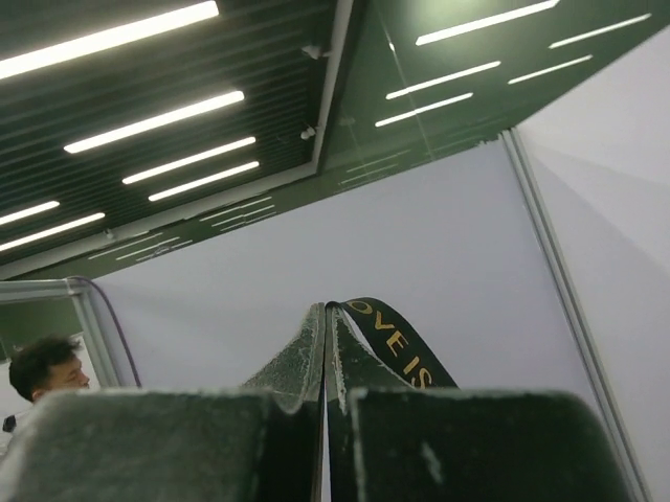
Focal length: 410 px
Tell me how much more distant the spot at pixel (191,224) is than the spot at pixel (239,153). roughly 0.81 m
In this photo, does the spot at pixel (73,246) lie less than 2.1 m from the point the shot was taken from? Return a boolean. false
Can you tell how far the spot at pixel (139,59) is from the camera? roughly 1.87 m
